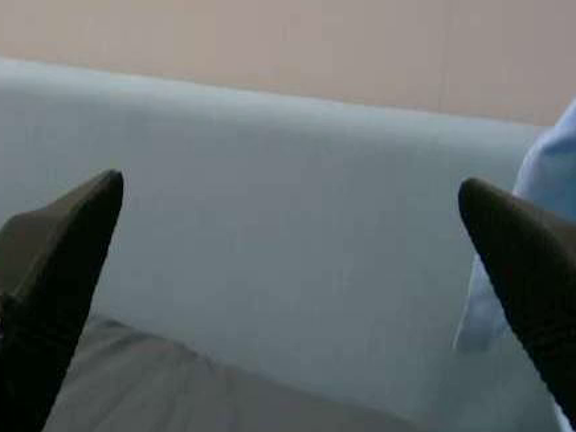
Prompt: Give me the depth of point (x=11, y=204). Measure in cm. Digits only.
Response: 51.5

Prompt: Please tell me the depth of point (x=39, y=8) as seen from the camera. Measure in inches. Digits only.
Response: 23.3

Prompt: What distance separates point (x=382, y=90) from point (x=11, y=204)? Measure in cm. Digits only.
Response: 47.3

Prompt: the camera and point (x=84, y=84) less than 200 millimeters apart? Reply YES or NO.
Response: NO

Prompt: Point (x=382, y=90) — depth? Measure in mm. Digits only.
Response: 521

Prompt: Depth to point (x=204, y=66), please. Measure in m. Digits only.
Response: 0.557

